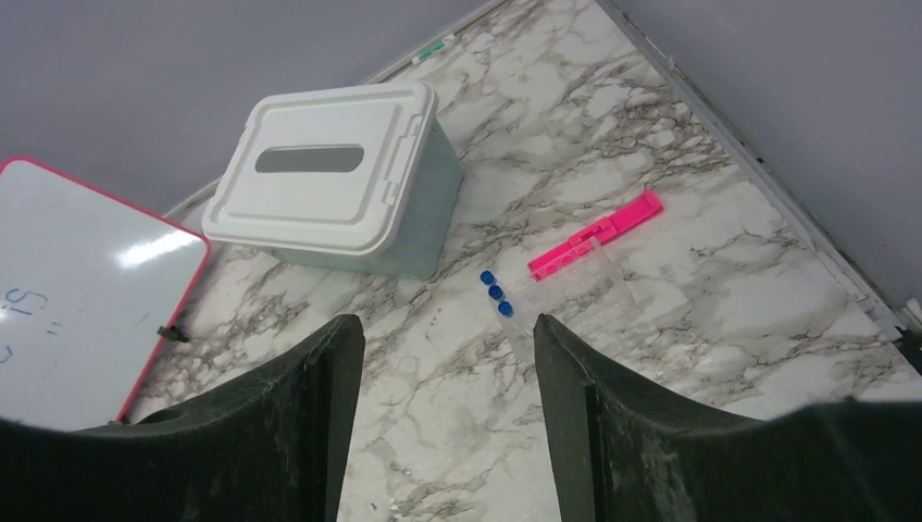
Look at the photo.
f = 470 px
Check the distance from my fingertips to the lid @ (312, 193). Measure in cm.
41.9 centimetres.
